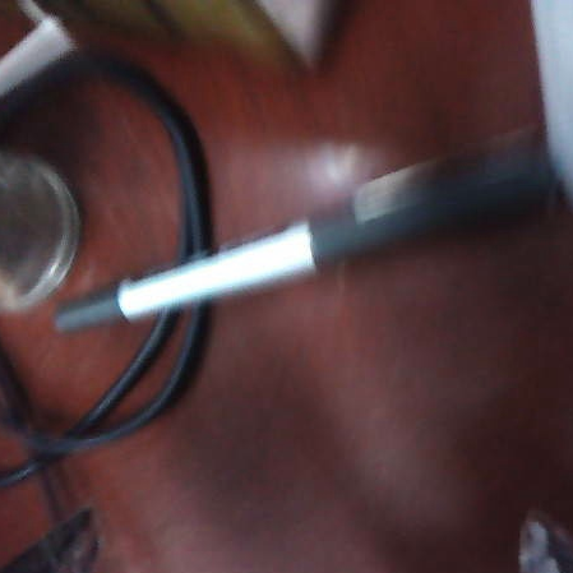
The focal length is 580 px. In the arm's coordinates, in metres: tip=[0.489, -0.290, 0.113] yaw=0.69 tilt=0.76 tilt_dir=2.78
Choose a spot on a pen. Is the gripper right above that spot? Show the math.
Pen: at (318, 249)
Going straight down, the gripper lands at: (406, 496)
Error right in the picture ≈ -0.022 m
Error up in the picture ≈ 0.058 m
Picture right, in the arm's axes = (cos(yaw), sin(yaw)) = (cos(0.69), sin(0.69)) = (0.771, 0.637)
Picture up, in the arm's axes = (-sin(yaw), cos(yaw)) = (-0.637, 0.771)
Move = error right · picture right + error up · picture up = -0.022 · (0.771, 0.637) + 0.058 · (-0.637, 0.771) = (-0.054, 0.031) m
Goal = tip + move = (0.489, -0.290) + (-0.054, 0.031) = (0.435, -0.259) m
Distance to move = √((-0.054)² + 0.031²) = 0.062 m
Lined up (within 0.02 m)? 0.062 ≥ 0.02, so no
